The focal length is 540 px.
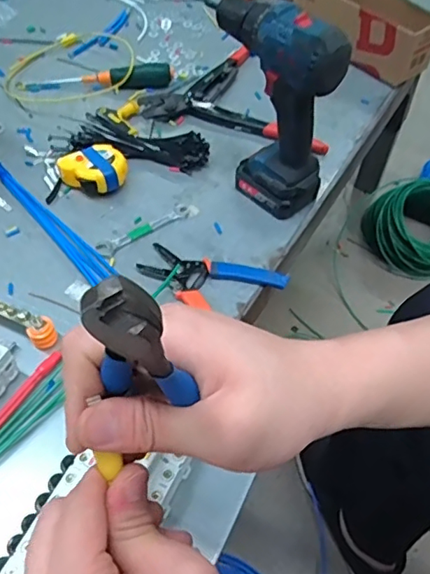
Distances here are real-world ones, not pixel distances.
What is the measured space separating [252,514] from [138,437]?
2.273 feet

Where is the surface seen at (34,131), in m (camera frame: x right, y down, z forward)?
(-0.255, -0.220, 0.767)

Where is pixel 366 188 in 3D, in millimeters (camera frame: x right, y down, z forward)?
(396, -258, 1424)

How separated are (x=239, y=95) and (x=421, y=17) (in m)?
0.341

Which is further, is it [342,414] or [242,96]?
[242,96]

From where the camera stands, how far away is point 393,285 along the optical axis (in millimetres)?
1224

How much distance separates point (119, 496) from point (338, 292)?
1000mm

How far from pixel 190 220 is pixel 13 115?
1.099 feet

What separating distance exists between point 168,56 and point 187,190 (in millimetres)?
334

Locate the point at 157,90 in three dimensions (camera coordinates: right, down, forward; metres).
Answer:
(-0.087, -0.299, 0.830)

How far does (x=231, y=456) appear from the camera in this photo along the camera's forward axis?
0.733 ft

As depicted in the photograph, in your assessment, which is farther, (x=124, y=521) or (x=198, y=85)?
(x=198, y=85)

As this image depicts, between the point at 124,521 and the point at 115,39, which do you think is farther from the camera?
the point at 115,39

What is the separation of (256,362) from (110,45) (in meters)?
0.827

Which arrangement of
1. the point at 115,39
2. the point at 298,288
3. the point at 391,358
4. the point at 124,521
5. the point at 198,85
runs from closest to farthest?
the point at 124,521 → the point at 391,358 → the point at 198,85 → the point at 115,39 → the point at 298,288

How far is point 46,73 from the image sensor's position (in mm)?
866

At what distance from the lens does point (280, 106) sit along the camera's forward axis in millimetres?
594

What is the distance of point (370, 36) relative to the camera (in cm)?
84.9

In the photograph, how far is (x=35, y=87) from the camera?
838mm

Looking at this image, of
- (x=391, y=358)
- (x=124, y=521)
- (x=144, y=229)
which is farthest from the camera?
(x=144, y=229)

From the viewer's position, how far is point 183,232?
0.650 meters

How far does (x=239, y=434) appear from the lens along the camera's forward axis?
0.220 m

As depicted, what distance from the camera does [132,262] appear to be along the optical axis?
0.613 meters
